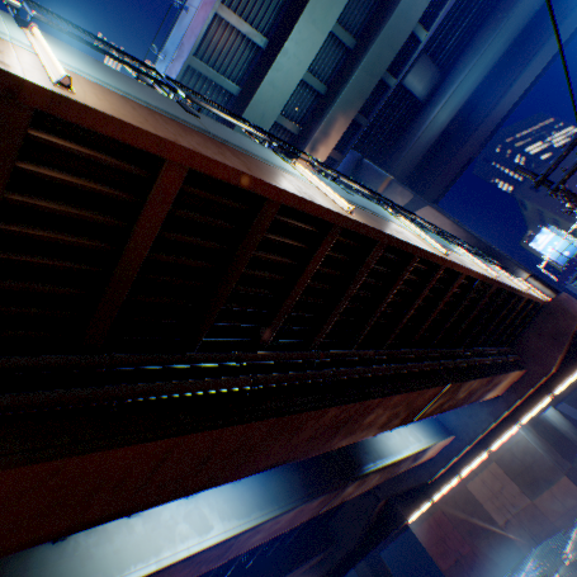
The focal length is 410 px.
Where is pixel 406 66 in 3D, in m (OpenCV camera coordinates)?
(7.85, -15.04, 26.60)

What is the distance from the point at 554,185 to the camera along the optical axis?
1081cm

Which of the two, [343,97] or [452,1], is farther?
[452,1]

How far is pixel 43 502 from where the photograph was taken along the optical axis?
5.04m

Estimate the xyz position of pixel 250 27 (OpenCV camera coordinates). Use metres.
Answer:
(-1.89, -12.91, 18.60)

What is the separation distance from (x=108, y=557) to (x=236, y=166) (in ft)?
29.9

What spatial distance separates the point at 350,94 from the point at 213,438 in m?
22.5

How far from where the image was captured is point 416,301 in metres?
11.8

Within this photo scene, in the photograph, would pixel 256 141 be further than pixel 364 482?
No

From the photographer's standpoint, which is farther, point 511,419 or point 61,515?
point 511,419

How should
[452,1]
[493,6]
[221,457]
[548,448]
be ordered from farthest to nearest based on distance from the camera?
[548,448]
[493,6]
[452,1]
[221,457]

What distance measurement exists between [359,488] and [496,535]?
20279 millimetres

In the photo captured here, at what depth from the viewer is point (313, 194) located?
23.2ft

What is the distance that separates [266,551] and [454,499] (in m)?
17.0

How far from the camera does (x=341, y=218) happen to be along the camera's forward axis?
7202 mm

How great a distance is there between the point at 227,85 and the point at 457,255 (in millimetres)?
14186

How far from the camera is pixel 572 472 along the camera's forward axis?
31998mm

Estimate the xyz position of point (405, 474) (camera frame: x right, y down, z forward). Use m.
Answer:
(6.86, 11.01, 26.62)

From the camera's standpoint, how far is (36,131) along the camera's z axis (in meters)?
3.73

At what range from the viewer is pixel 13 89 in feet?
10.3

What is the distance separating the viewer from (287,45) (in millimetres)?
18947

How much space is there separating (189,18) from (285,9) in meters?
4.84

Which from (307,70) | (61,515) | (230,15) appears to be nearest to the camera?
(61,515)
